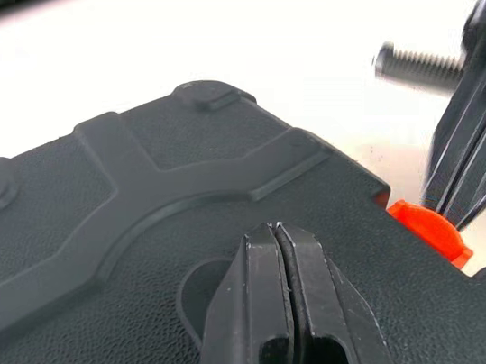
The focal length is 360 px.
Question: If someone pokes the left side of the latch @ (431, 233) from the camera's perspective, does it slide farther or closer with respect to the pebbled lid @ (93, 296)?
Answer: farther

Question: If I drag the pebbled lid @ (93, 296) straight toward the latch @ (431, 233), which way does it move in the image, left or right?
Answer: right

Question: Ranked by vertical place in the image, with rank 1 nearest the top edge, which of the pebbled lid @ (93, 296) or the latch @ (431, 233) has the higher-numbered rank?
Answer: the pebbled lid

